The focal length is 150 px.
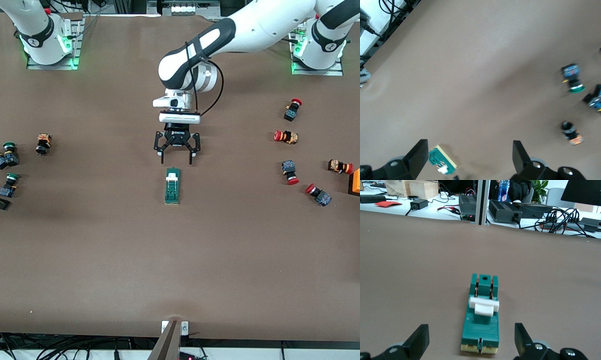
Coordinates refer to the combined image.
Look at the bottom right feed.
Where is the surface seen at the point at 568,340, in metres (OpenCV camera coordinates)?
(0.120, 0.096, 0.199)

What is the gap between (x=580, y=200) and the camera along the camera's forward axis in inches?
29.93

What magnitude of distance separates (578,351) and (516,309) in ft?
0.464

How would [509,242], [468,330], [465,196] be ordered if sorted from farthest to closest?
[465,196] → [509,242] → [468,330]

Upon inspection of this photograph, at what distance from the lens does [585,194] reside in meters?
0.741

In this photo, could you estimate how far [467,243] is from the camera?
42.5cm

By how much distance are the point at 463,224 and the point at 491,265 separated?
0.952 ft

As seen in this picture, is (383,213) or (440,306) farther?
(383,213)

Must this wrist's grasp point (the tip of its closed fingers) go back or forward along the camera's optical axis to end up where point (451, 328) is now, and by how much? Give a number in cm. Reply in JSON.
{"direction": "forward", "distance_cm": 3.2}

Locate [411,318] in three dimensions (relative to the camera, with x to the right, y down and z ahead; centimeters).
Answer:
(-9.8, 6.5, 20.2)

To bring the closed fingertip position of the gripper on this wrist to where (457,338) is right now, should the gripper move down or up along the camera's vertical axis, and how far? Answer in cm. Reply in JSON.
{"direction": "down", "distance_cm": 2.3}

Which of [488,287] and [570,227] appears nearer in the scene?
[488,287]

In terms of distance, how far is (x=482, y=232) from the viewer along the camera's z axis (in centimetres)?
51.1

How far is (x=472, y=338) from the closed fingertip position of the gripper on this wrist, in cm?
1.3

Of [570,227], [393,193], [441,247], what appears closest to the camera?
[441,247]

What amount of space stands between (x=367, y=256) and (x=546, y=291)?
0.381m

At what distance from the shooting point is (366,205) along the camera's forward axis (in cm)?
66.1

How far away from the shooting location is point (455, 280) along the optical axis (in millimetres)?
281

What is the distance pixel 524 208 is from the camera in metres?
0.766

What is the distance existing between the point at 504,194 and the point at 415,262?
35.96 inches

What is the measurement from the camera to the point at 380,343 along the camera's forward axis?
17.0cm

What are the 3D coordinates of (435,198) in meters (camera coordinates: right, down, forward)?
(-0.305, -0.485, 0.958)

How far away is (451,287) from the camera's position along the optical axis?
0.261m

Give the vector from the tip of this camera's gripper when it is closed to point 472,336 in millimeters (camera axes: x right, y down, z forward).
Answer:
(0, 8, -8)

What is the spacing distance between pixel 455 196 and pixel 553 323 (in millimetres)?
1132

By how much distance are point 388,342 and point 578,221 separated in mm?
835

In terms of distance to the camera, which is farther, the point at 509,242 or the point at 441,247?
the point at 509,242
